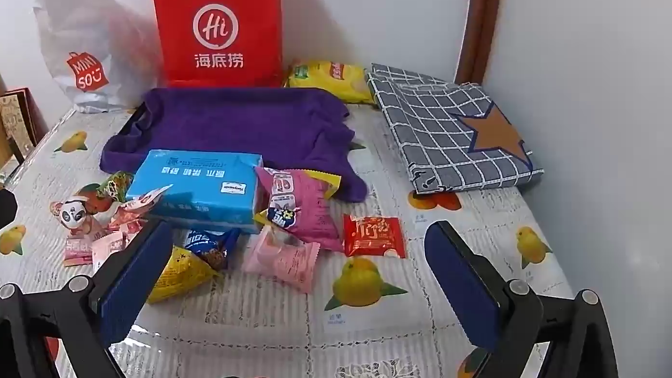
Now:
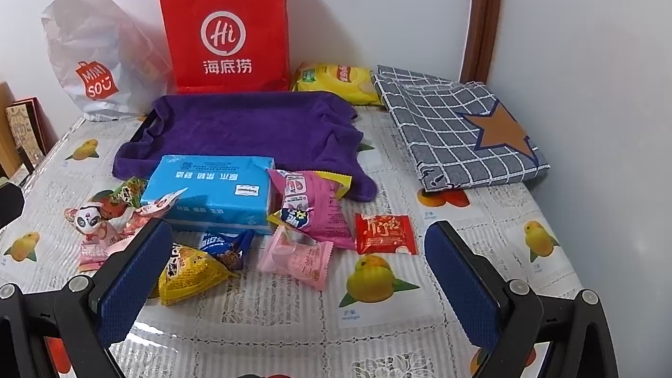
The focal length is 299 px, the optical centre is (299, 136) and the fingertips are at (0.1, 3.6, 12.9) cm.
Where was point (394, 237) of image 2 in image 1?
[383, 239]
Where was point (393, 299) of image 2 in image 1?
[380, 304]
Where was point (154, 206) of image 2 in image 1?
[138, 202]
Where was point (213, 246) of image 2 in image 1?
[197, 244]
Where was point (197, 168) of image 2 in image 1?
[183, 164]
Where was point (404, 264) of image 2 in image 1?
[393, 267]
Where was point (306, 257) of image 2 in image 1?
[292, 258]
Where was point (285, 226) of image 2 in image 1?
[272, 226]
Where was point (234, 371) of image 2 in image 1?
[216, 373]
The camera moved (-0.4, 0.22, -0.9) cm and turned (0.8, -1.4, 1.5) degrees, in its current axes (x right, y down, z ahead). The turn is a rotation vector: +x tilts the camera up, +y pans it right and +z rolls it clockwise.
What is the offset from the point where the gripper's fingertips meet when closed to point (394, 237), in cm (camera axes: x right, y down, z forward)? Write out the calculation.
Same point in image 1: (383, 239)
Lens distortion: small
Corrected for the turn = (383, 239) rotated by (-0.8, 1.4, -1.5) degrees = (394, 242)
Disparity in y = 242 - 237 = 5 px, too small to triangulate
Estimated depth ~ 30.5 cm
Right of the camera ~ 10.5 cm
Down from the camera ~ 11.2 cm
From the fingertips = (right, down, depth) - fingertips = (10.5, 11.2, 30.5) - (0.1, 3.6, 12.9) = (10.4, 7.6, 17.6) cm
If I closed now, would that point be between the fingertips? no
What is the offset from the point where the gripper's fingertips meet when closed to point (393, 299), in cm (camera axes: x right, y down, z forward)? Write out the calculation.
Same point in image 1: (380, 304)
Lens distortion: too large to triangulate
Estimated depth ~ 25.9 cm
Right of the camera ~ 9.5 cm
Down from the camera ~ 16.5 cm
From the fingertips = (right, down, depth) - fingertips = (9.5, 16.5, 25.9) - (0.1, 3.6, 12.9) = (9.4, 12.9, 13.0) cm
If I closed now, would that point be between the fingertips? no
